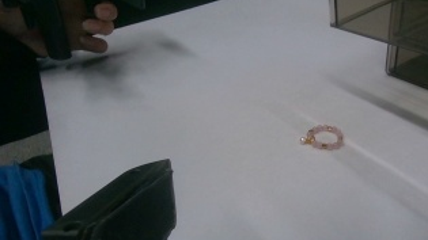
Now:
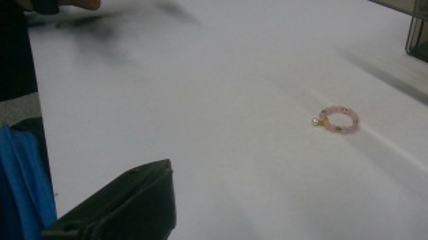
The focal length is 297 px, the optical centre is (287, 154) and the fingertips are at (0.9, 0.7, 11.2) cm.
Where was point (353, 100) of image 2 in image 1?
[338, 119]
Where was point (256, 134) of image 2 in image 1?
[248, 155]
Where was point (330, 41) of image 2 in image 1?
[316, 67]
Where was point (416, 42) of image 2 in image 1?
[394, 64]
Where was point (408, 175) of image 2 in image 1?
[391, 185]
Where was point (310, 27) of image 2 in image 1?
[297, 56]
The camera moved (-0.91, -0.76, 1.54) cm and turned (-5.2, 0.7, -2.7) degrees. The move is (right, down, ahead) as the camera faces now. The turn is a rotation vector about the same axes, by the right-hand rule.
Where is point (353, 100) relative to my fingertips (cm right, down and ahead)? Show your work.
Same point in image 1: (338, 119)
Lens distortion: small
Corrected for the turn = (338, 119) rotated by (5.2, -0.7, 2.7) degrees = (337, 94)
Parallax in x = 337 - 353 = -16 px
Pixels from centre = 337 - 287 = 50 px
Depth = (focal length × move right - pixels from centre × move ahead) / parallax = (297 × (-0.91) - 50 × 1.54) / (-16) = (-270.27 - 77) / (-16) = -347.27 / (-16) = 21.7 cm
Right of the camera = (x - centre x) × depth / focal length = (353 - 287) × 21.7 / 297 = 4.8 cm
Down from the camera = (y - centre y) × depth / focal length = (100 - 154) × 21.7 / 297 = -3.9 cm
Offset = (right, down, depth) - fingertips = (4.8, -3.9, 21.7) - (0.9, 0.7, 11.2) = (3.9, -4.6, 10.5) cm
Is that point where the fingertips would close? no
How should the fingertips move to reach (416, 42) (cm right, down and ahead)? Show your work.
Same point in image 1: (394, 64)
Lens distortion: small
Corrected for the turn = (394, 64) rotated by (5.2, -0.7, 2.7) degrees = (398, 39)
Parallax in x = 398 - 416 = -18 px
Pixels from centre = 398 - 287 = 111 px
Depth = (focal length × move right - pixels from centre × move ahead) / parallax = (297 × (-0.91) - 111 × 1.54) / (-18) = (-270.27 - 170.94) / (-18) = -441.21 / (-18) = 24.5 cm
Right of the camera = (x - centre x) × depth / focal length = (416 - 287) × 24.5 / 297 = 10.6 cm
Down from the camera = (y - centre y) × depth / focal length = (42 - 154) × 24.5 / 297 = -9.2 cm
Offset = (right, down, depth) - fingertips = (10.6, -9.2, 24.5) - (0.9, 0.7, 11.2) = (9.7, -9.9, 13.3) cm
Is that point where the fingertips would close? no
